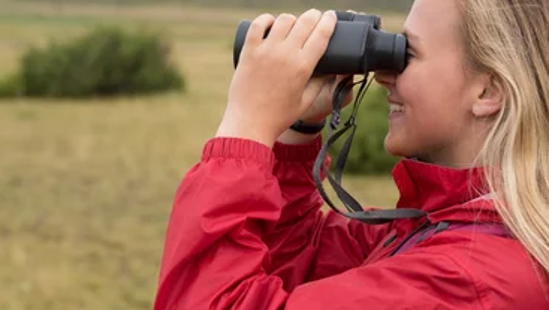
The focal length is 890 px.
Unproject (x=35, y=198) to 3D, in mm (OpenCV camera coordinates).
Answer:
(-2324, 424, 8584)

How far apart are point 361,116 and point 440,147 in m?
9.80

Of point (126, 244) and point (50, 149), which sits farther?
point (50, 149)

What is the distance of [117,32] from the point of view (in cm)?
1968

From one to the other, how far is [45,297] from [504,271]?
4.92 m

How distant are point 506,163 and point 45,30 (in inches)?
2167

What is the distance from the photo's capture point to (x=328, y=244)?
6.29ft

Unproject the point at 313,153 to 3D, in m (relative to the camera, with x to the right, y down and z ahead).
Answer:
(0.08, 0.00, 1.85)

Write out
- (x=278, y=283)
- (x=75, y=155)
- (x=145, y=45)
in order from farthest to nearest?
(x=145, y=45), (x=75, y=155), (x=278, y=283)

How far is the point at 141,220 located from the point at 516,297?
22.7 ft

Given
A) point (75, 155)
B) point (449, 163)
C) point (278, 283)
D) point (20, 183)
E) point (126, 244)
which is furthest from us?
point (75, 155)

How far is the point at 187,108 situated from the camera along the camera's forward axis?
16299 millimetres

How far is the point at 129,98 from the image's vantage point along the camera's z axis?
18166 mm

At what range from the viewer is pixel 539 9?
1411mm

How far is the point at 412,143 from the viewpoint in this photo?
1491mm

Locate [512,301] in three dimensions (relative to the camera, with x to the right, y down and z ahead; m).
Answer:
(0.31, 0.19, 1.21)

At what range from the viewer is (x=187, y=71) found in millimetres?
26149

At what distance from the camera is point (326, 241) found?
1.92m

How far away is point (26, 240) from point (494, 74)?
242 inches

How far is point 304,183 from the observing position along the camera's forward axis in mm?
1873

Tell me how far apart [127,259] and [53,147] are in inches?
200

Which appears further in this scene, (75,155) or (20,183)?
(75,155)
